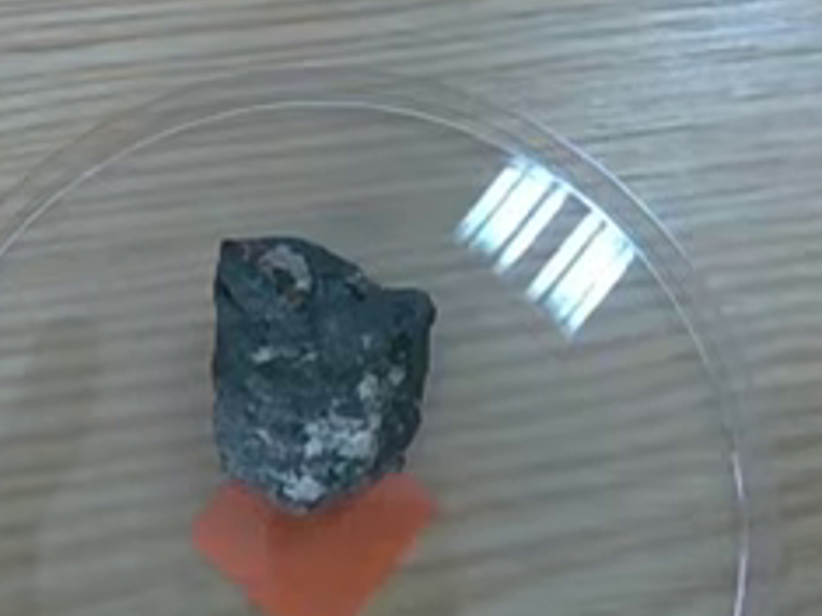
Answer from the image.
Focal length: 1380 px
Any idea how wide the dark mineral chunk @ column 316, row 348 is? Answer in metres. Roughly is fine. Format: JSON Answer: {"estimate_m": 0.02}
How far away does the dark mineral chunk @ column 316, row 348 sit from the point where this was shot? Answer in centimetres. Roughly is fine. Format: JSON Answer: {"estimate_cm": 14}
